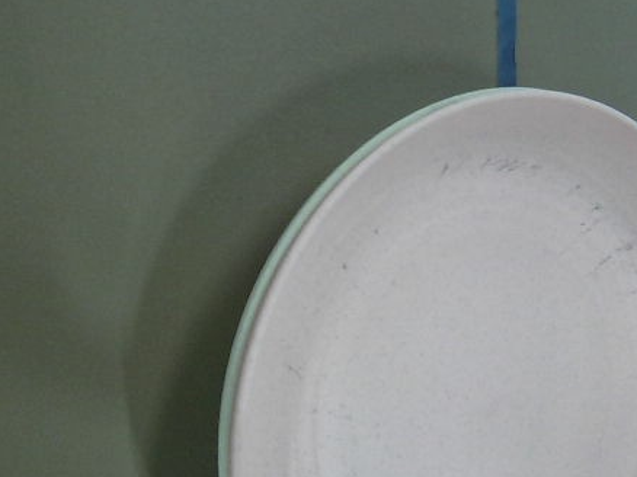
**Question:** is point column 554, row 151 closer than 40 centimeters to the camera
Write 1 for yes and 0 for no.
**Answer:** 1

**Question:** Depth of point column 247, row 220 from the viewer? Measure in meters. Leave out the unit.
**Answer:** 0.220

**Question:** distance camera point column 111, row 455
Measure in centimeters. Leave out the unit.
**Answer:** 20.3

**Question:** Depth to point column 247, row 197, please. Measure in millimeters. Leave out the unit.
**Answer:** 220

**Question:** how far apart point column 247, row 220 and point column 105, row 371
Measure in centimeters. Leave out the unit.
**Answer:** 6.5

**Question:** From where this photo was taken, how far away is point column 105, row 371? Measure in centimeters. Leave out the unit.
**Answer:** 20.1

